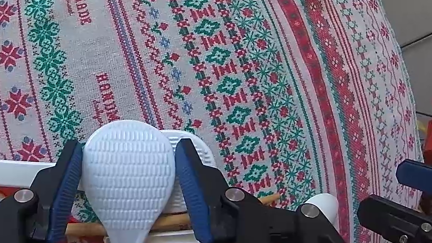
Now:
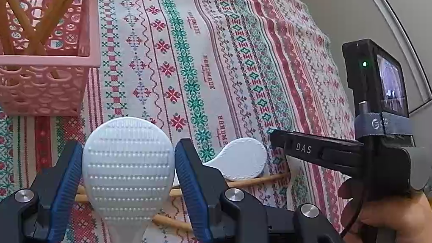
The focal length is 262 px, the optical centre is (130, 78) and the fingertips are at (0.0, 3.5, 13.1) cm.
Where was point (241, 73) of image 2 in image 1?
out of view
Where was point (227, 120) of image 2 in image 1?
[119, 81]
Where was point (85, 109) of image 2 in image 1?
out of view
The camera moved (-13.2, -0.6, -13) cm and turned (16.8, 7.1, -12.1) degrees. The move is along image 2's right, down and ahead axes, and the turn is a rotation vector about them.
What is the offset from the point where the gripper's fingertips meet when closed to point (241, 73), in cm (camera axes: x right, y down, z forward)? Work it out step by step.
In image 1: out of view, so can't triangulate
Depth ≈ 29.9 cm
Right of the camera ≈ 13.6 cm
Down from the camera ≈ -0.7 cm
Offset = (right, down, depth) - fingertips = (13.6, -0.7, 29.9) - (0.0, 3.5, 13.1) = (13.6, -4.2, 16.8) cm
Between the fingers? no
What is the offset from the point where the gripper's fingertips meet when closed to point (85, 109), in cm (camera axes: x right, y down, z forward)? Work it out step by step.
In image 1: out of view, so can't triangulate
Depth ≈ 23.5 cm
Right of the camera = (x - centre x) * depth / focal length = (85 - 130) * 23.5 / 262 = -4.0 cm
Down from the camera = (y - centre y) * depth / focal length = (109 - 78) * 23.5 / 262 = 2.8 cm
Offset = (right, down, depth) - fingertips = (-4.0, 2.8, 23.5) - (0.0, 3.5, 13.1) = (-4.0, -0.7, 10.4) cm
Between the fingers? no
